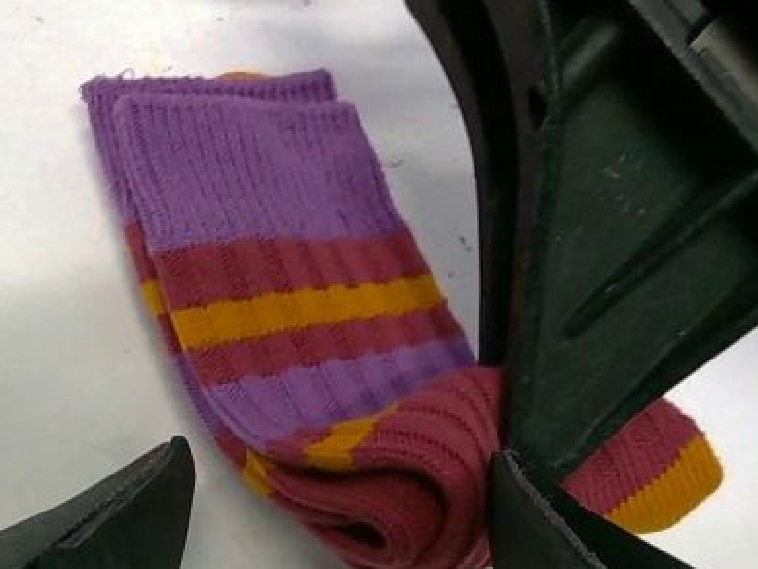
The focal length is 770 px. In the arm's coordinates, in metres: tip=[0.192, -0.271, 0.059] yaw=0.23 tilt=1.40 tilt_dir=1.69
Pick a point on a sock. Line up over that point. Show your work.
Sock: pixel (320, 349)
Where the gripper would land: (312, 478)
Offset right in the picture: about 0.007 m
Offset up in the picture: about 0.038 m
Picture right, in the arm's axes = (cos(yaw), sin(yaw)) = (cos(0.23), sin(0.23)) = (0.974, 0.228)
Picture up, in the arm's axes = (-sin(yaw), cos(yaw)) = (-0.228, 0.974)
Move = offset right * picture right + offset up * picture up = 0.007 * (0.974, 0.228) + 0.038 * (-0.228, 0.974) = (-0.002, 0.039) m
Target = tip + move = (0.192, -0.271) + (-0.002, 0.039) = (0.190, -0.232) m
Distance to move = sqrt((-0.002)^2 + 0.039^2) = 0.039 m
Already lined up (within 0.02 m)? 0.039 >= 0.02, so no
